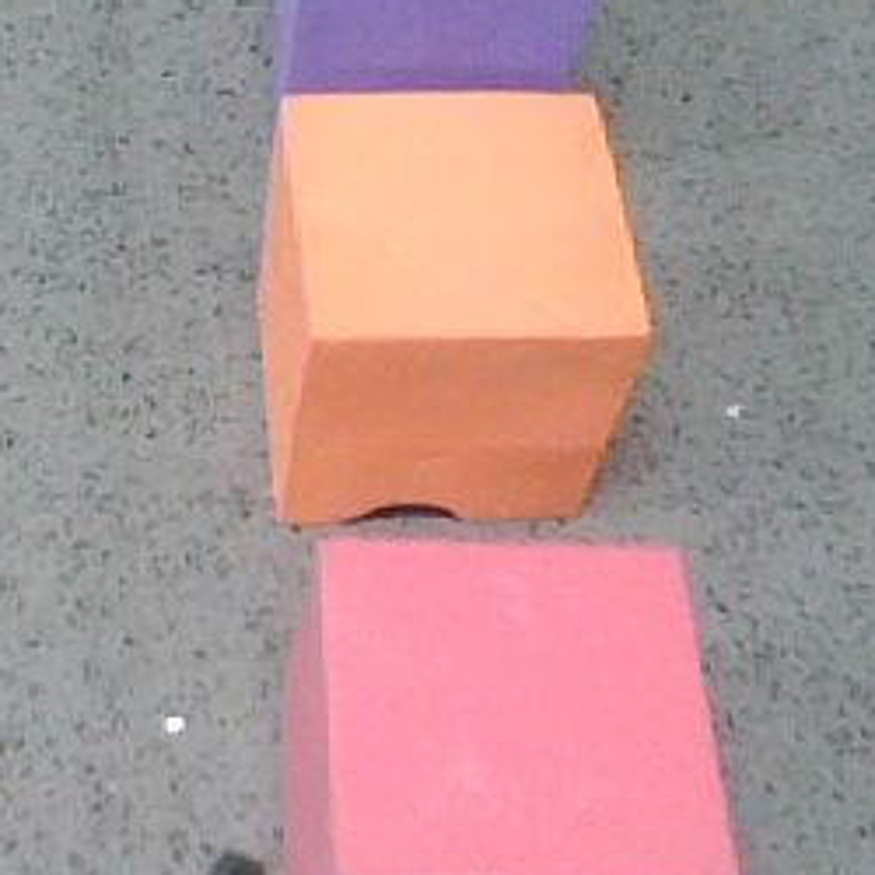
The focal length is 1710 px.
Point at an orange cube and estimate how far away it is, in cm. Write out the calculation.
Position in the image: (456, 334)
Edge pixels: (448, 91), (460, 515)
Size in pixels = √((460 - 448)² + (515 - 91)²) = 424 px
Actual size ≈ 8.2 cm
Depth = focal length × actual size / size in pixels = 1710 × 8.2 / 424 = 33.1 cm
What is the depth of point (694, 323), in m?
0.39
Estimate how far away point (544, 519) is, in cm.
35.5
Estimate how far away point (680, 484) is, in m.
0.36
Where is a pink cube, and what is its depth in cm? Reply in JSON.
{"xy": [505, 834], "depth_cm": 25.2}
